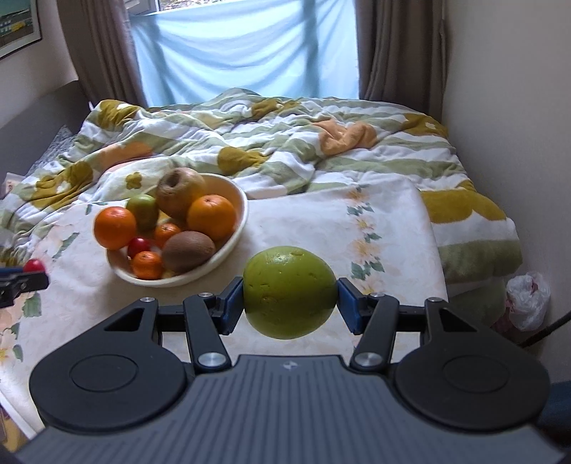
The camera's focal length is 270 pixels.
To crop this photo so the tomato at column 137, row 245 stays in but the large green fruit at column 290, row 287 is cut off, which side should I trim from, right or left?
Right.
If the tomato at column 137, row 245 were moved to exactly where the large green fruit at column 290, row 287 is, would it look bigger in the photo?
Yes.
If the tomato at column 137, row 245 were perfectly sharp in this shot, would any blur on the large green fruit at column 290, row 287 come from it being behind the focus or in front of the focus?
In front of the focus.
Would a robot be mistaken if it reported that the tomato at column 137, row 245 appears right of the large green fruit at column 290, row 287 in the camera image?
Yes.
